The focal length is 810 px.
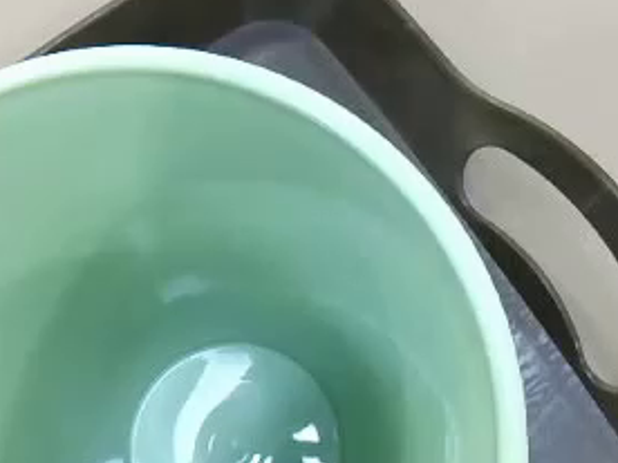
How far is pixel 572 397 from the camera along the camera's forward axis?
0.237m

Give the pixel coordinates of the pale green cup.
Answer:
(144,441)

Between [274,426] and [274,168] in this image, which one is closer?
[274,168]

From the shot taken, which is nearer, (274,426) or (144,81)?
(144,81)

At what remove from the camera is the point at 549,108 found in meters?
0.264

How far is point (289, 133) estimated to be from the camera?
0.089m

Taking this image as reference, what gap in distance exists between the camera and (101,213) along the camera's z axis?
11.5cm

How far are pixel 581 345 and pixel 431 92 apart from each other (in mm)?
91

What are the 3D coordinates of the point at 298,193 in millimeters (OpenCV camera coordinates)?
(-1, -5, 104)

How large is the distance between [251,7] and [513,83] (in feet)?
0.297

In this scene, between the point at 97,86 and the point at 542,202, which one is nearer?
the point at 97,86

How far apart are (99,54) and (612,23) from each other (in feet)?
0.767

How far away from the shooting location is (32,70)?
0.088 m

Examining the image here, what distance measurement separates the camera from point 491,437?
7.8 cm

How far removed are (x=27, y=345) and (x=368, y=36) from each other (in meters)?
0.164

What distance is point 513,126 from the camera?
233 millimetres

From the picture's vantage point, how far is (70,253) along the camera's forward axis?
0.396 feet

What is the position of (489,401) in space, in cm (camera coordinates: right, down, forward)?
(1.8, 1.7, 7.9)
